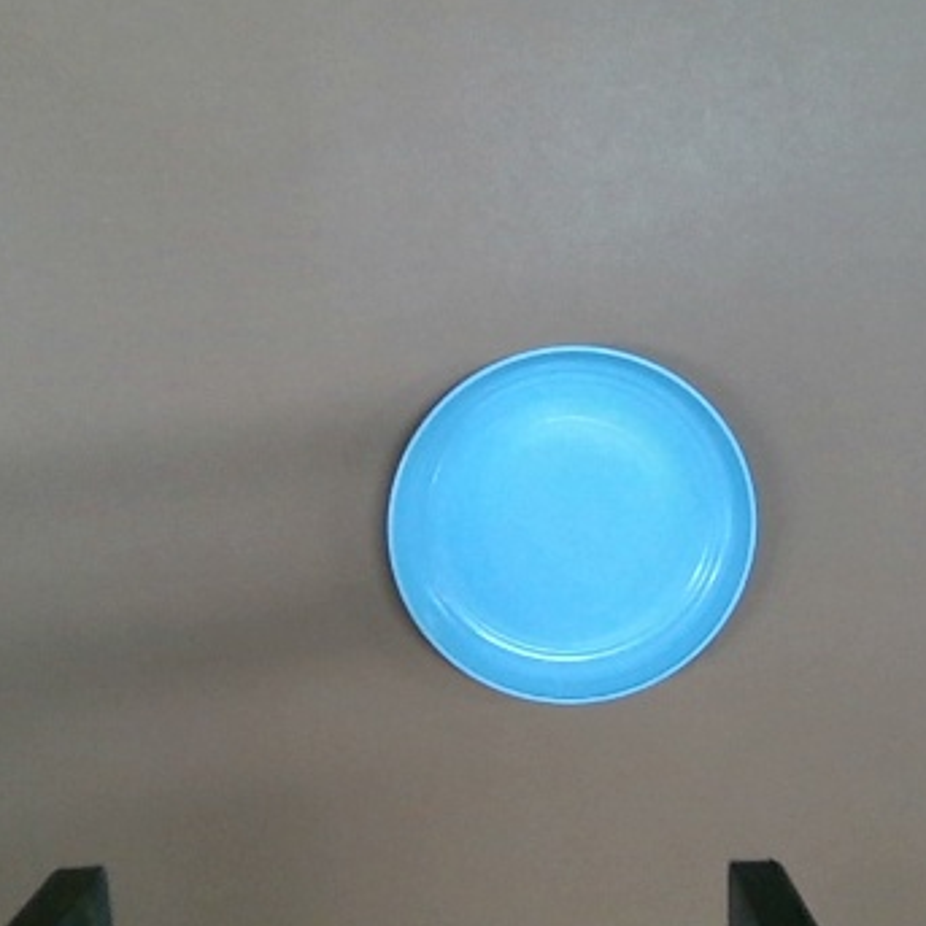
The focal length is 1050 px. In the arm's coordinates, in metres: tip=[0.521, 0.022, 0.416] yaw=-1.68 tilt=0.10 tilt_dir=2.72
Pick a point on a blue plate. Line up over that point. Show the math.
Blue plate: at (573, 495)
Spot straight below the gripper: (486, 450)
Offset right in the image: about 0.047 m
Offset up in the image: about -0.026 m
Image right, in the arm's axes = (cos(yaw), sin(yaw)) = (cos(-1.68), sin(-1.68)) = (-0.109, -0.994)
Image up, in the arm's axes = (-sin(yaw), cos(yaw)) = (0.994, -0.109)
Move = offset right * image right + offset up * image up = 0.047 * (-0.109, -0.994) + (-0.026) * (0.994, -0.109) = (-0.031, -0.044) m
Goal = tip + move = (0.521, 0.022) + (-0.031, -0.044) = (0.490, -0.022) m
Length of the move = sqrt((-0.031)^2 + (-0.044)^2) = 0.054 m
Lined up before moving (within 0.02 m)? 0.054 >= 0.02, so no
